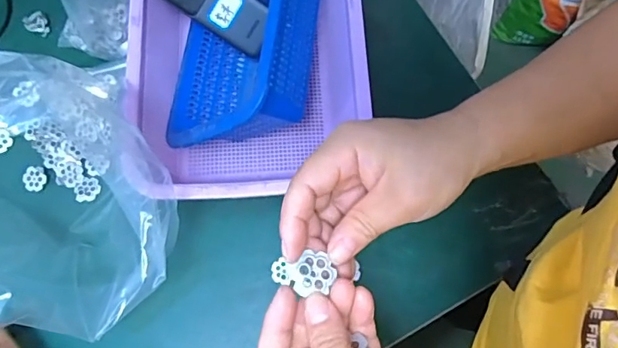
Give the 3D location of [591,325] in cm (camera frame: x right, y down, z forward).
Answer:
(12.5, 6.7, 21.6)

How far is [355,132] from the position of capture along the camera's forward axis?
0.266 meters

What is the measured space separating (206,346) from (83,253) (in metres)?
0.147

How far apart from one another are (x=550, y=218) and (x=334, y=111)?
0.240m

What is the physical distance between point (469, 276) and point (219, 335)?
0.248m

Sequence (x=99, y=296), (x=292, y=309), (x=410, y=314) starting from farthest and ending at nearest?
(x=410, y=314), (x=99, y=296), (x=292, y=309)

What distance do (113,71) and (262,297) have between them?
0.954ft

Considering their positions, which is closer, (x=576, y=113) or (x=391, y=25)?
(x=576, y=113)

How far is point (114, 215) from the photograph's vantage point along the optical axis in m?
0.481

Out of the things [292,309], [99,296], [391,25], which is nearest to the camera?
[292,309]

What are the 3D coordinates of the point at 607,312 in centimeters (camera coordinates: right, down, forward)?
(13.0, 6.1, 21.3)

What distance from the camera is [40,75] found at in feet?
1.725

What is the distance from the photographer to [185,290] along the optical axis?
471 millimetres

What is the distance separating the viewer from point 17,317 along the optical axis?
38.6 cm

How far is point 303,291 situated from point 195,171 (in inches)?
10.72

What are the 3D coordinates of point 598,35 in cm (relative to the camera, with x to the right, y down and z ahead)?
(17.3, -8.3, 29.2)

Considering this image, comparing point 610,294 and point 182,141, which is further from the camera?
point 182,141

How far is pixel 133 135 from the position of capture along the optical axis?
0.439 meters

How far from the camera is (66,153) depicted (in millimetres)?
507

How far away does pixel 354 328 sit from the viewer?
0.875 feet

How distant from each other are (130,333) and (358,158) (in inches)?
12.51

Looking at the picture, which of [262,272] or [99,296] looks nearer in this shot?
[99,296]

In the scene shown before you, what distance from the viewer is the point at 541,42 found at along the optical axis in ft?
4.069
